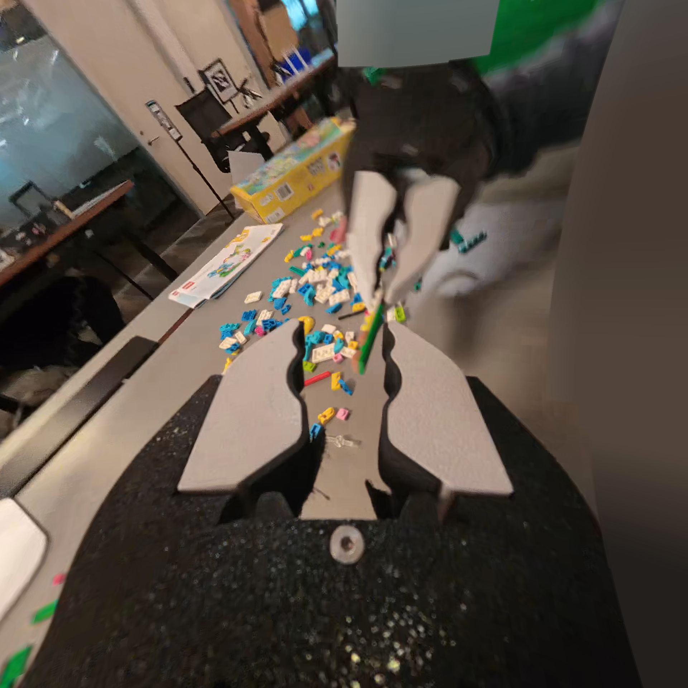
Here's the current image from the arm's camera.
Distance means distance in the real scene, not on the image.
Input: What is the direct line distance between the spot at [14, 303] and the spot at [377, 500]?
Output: 1.66 m
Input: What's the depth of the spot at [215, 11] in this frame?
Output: 3.65 m
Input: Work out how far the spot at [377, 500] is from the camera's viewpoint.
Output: 0.19 m
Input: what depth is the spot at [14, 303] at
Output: 1.15 m
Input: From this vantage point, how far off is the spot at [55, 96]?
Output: 2.69 m
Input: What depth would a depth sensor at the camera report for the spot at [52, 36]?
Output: 2.53 m
